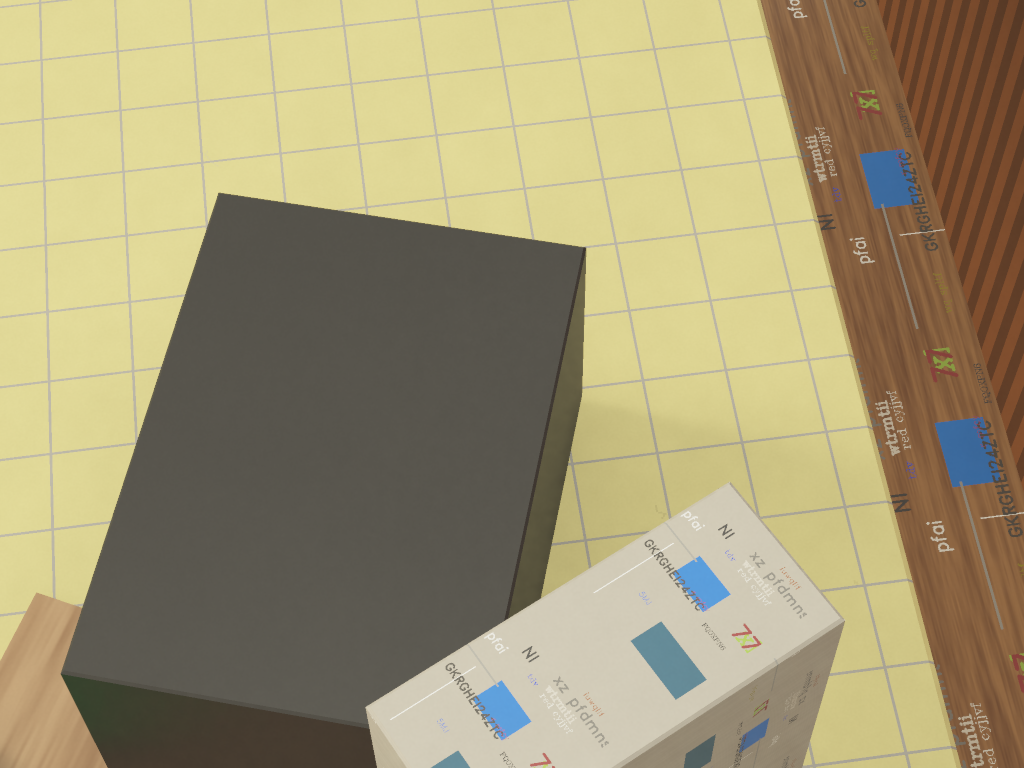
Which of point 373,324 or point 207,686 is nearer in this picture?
point 207,686

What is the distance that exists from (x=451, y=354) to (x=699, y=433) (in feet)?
0.392

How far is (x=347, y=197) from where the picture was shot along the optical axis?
72.8cm

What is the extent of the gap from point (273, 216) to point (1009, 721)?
101.5 centimetres

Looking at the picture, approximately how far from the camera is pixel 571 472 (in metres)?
0.670

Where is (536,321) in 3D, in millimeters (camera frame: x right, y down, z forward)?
(7, -18, 596)

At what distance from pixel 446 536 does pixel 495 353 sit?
0.195 ft

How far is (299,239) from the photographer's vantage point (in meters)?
0.612

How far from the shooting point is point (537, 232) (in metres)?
0.720

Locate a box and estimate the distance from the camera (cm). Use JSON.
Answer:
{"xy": [328, 483], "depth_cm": 56.9}

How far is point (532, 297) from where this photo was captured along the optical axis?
0.600m

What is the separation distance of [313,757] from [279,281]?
13.9cm

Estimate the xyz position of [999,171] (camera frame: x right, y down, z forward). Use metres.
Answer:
(0.363, -0.158, 1.548)

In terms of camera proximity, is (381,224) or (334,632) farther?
(381,224)

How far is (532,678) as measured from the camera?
43.0 centimetres

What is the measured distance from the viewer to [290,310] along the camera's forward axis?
59.9 centimetres

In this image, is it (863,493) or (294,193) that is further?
(294,193)

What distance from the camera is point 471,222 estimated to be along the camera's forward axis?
0.722m
